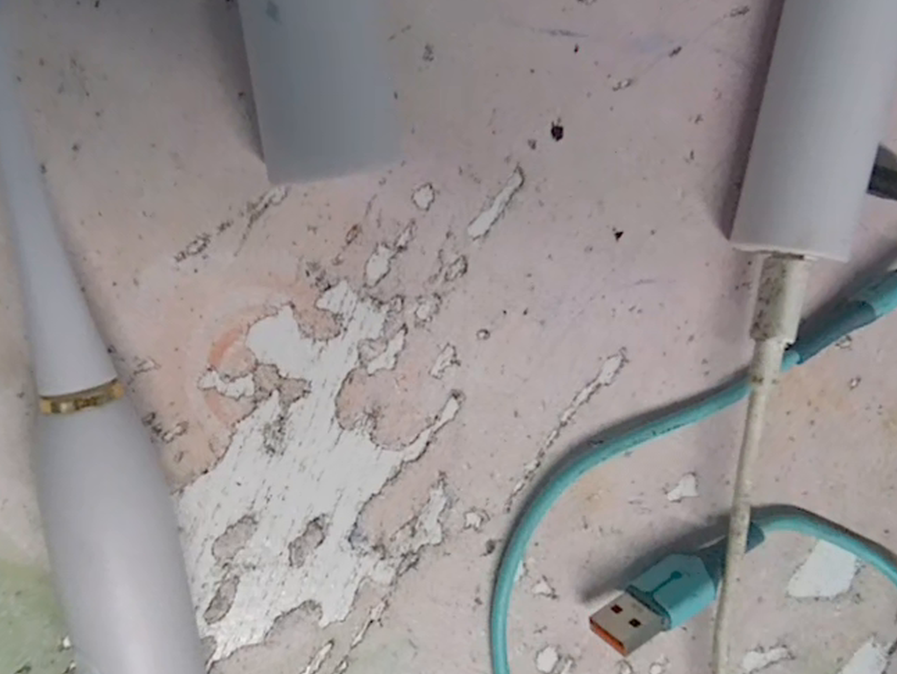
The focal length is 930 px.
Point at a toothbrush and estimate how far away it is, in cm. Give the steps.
Location: (113, 541)
Endpoints: (36, 479), (153, 448)
Size in pixels = sqrt((153 - 36)**2 + (479 - 448)**2) = 121 px
True size ~ 2.1 cm
Depth = focal length * true size / size in pixels = 930 * 2.1 / 121 = 16.1 cm
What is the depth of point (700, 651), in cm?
24.2
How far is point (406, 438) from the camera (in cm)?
20.0
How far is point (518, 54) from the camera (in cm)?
18.6
